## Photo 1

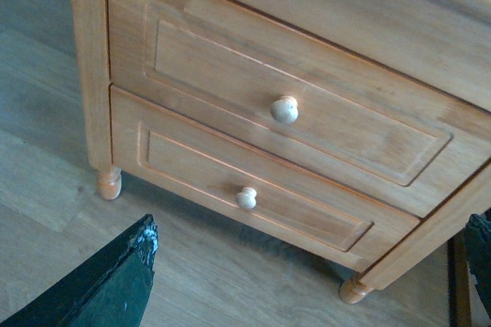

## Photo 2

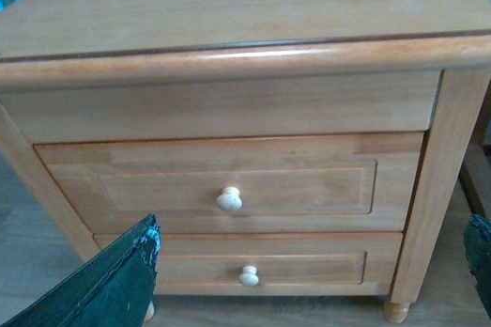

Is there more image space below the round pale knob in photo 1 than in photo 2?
Yes
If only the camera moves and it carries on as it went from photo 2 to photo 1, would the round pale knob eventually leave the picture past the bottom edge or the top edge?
The top edge
